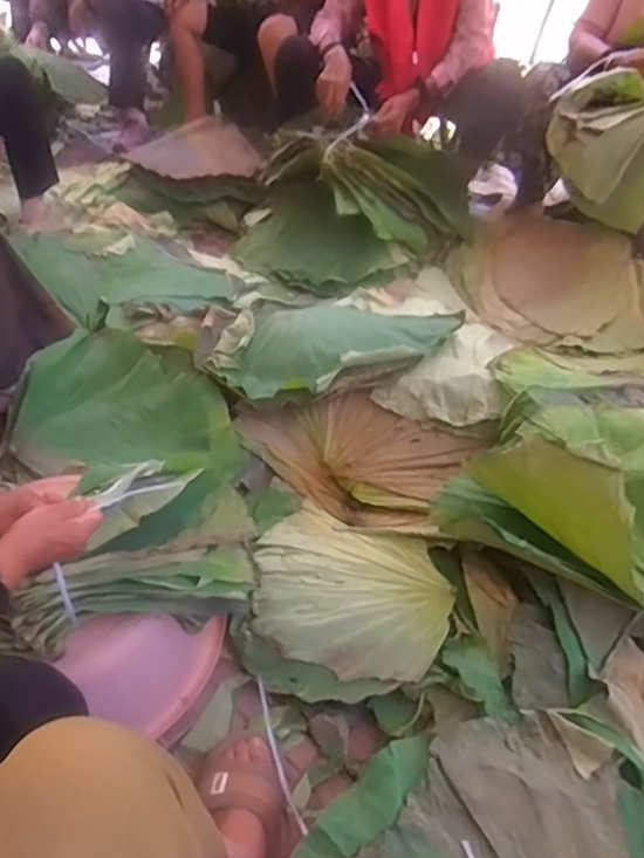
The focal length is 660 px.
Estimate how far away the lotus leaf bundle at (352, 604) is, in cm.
101.7
